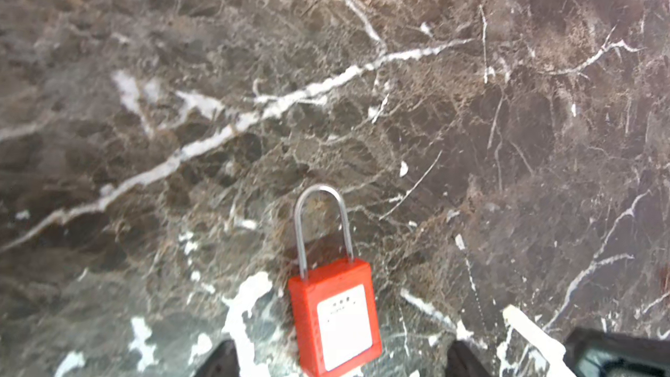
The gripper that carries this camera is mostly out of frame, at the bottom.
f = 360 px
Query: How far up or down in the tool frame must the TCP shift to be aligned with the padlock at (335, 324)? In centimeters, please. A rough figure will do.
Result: Shift 6 cm down.
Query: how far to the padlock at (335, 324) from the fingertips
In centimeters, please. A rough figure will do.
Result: Looks like 8 cm.
